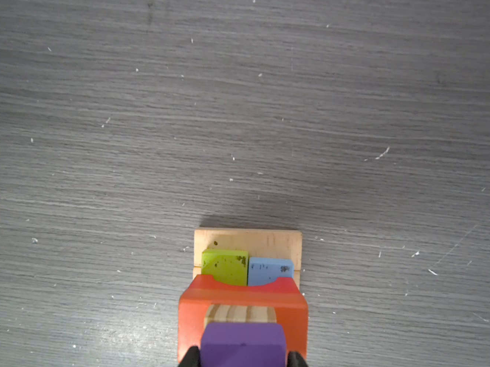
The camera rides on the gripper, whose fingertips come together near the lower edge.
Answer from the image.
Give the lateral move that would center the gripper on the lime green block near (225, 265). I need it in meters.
0.013 meters to the left

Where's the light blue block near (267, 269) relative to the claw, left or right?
Right

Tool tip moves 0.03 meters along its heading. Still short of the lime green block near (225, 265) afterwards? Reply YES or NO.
YES

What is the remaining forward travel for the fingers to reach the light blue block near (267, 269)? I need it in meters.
~0.063 meters

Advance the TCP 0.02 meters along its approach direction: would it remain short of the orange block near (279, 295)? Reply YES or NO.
YES

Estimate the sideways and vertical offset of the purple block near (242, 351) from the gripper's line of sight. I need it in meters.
0.001 meters to the left / 0.014 meters up

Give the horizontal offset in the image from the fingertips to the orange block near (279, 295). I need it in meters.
0.017 meters to the right

